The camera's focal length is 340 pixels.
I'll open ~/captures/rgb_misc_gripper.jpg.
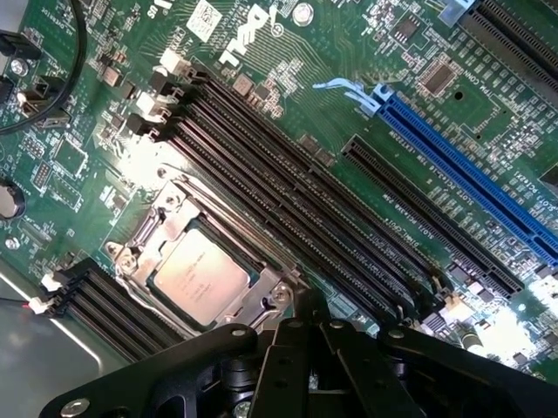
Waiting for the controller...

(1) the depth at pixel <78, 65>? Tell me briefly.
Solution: The camera sees pixel <78, 65> at a depth of 0.148 m.
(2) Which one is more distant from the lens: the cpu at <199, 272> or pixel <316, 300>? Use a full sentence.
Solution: Between the cpu at <199, 272> and pixel <316, 300>, the one lying at greater depth is the cpu at <199, 272>.
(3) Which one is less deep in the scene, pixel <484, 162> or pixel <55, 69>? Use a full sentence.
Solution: Of pixel <484, 162> and pixel <55, 69>, the camera is closer to pixel <484, 162>.
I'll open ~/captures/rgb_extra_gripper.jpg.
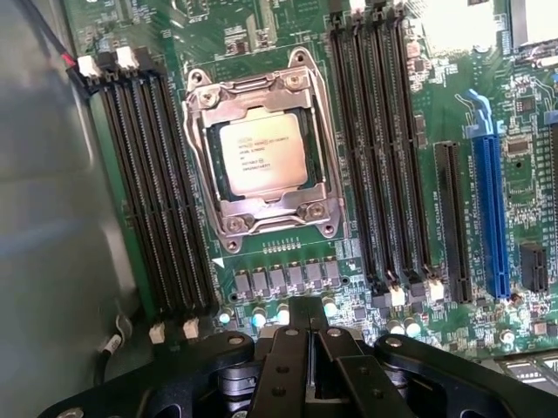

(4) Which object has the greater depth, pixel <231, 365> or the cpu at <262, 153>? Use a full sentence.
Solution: Measured from the camera, the farther of pixel <231, 365> and the cpu at <262, 153> is the cpu at <262, 153>.
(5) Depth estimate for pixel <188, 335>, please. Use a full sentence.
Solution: The estimated depth of pixel <188, 335> from the camera is 0.191 m.
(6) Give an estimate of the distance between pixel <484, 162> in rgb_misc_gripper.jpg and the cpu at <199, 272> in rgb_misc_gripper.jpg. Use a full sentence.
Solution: Going straight from pixel <484, 162> in rgb_misc_gripper.jpg to the cpu at <199, 272> in rgb_misc_gripper.jpg covers 0.134 m.
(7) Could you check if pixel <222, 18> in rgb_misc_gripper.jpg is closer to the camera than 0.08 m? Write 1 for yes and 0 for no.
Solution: 0
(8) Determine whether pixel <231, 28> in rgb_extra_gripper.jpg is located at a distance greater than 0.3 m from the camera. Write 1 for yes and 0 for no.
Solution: 0
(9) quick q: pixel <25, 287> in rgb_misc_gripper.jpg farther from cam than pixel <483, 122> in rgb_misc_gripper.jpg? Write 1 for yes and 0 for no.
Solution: 1
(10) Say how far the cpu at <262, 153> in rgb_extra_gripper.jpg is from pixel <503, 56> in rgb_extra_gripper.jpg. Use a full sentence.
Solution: The cpu at <262, 153> in rgb_extra_gripper.jpg and pixel <503, 56> in rgb_extra_gripper.jpg are 0.134 m apart.
